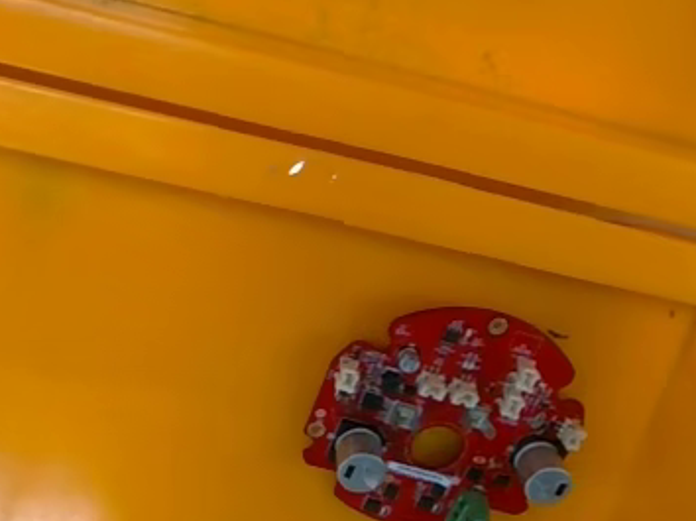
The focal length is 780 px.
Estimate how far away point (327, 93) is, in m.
0.172
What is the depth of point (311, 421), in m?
0.263
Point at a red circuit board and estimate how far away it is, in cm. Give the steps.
Pixel: (390, 386)
Endpoints: (309, 418), (582, 418)
Size in pixels = 582 - 309 = 273 px
Real size ≈ 9.4 cm
Distance from the camera = focal length · real size / size in pixels = 780 · 9.4 / 273 = 26.9 cm
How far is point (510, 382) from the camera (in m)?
0.255
